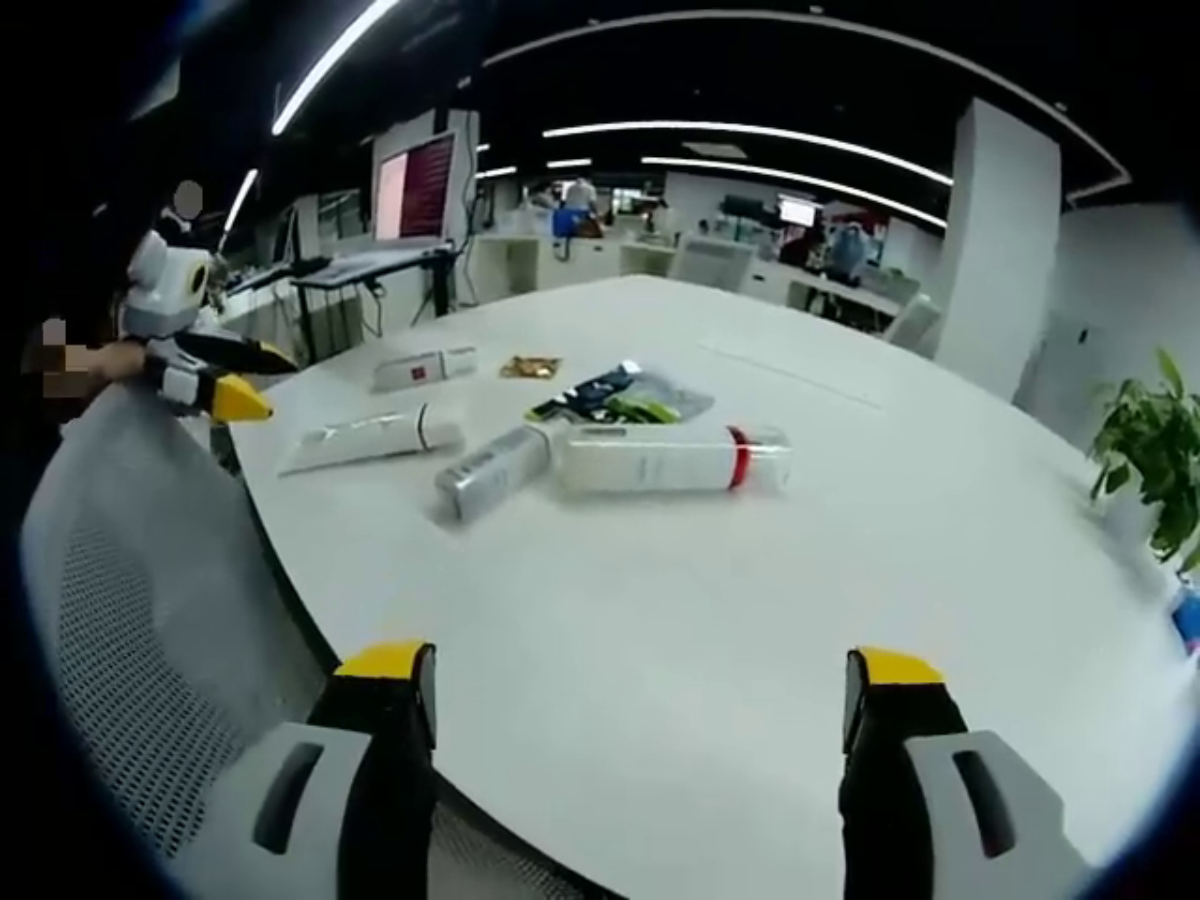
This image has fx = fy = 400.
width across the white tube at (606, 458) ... 4.4 cm.
